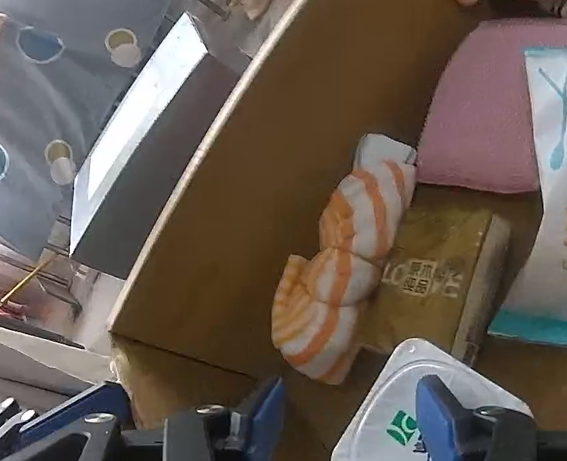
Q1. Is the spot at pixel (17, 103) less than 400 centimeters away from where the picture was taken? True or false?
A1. true

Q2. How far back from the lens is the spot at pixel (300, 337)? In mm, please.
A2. 254 millimeters from the camera.

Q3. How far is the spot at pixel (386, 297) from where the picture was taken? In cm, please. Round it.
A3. Its depth is about 25 centimeters.

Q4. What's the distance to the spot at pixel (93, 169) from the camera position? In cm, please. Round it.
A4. 137 centimeters, roughly.

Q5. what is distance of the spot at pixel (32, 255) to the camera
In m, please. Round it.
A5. It's roughly 2.38 meters from the lens.

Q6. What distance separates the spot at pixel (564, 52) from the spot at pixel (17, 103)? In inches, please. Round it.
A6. Around 91 inches.

